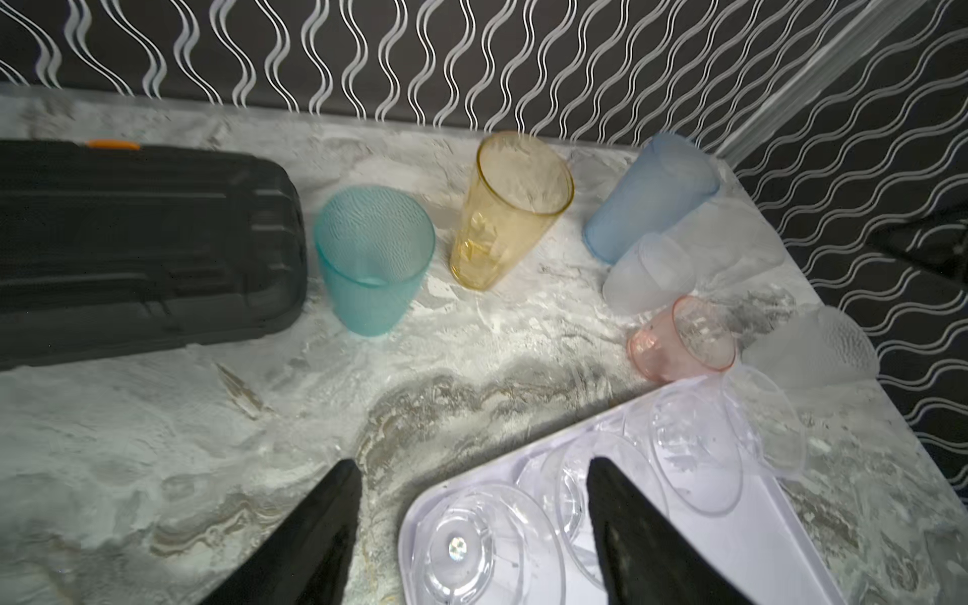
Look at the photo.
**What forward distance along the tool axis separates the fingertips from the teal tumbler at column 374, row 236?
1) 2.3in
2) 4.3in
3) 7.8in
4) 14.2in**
3)

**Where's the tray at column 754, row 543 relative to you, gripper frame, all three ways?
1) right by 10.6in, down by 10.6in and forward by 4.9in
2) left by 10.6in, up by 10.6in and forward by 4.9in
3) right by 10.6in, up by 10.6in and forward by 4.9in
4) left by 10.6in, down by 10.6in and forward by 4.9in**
1)

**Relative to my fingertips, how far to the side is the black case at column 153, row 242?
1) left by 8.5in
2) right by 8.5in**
1)

